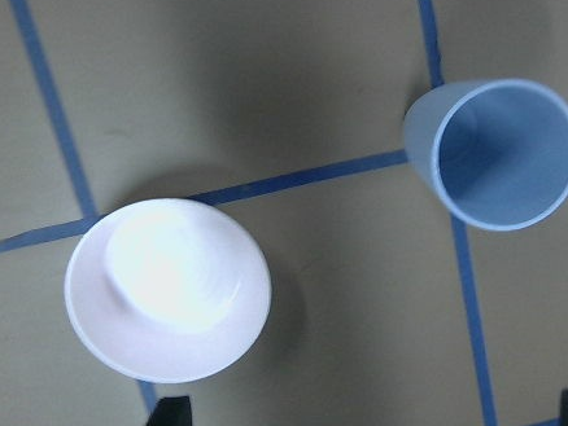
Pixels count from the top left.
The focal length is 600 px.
Operator: What's the range from the camera to the surface at <462, 257>?
Robot: 436 millimetres
Operator: How far away from the viewer does the surface at <61, 67> sit?
Robot: 387 millimetres
Operator: Camera-to-surface at <327, 380> range?
Robot: 457 millimetres
Operator: Estimate the distance between the camera and the surface at <536, 64>.
Robot: 400 millimetres
Operator: I need to know: is the surface at <81, 245> nearer the camera than the surface at <78, 373> is? True or false?
Robot: true
Operator: How far would I have to move to get from the surface at <462, 257> to the surface at <78, 373> in a straight line?
Robot: 289 millimetres
Operator: What's the camera depth reading for the surface at <441, 279>?
Robot: 440 millimetres
Operator: How far from the surface at <327, 380> is the surface at <441, 279>?
Robot: 115 millimetres
